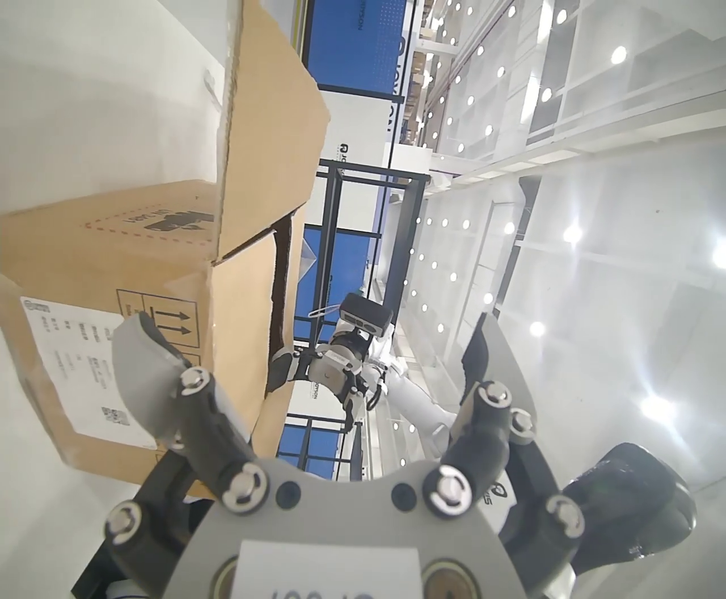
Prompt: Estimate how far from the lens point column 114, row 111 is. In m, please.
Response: 0.233 metres

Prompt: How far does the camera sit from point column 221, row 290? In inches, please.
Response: 6.5 inches

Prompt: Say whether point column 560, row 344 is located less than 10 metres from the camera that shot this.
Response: Yes

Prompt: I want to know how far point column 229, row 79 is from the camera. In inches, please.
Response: 4.3 inches

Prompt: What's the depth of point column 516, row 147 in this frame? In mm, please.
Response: 5257 millimetres

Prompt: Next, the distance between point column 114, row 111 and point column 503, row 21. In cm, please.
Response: 837.0 centimetres

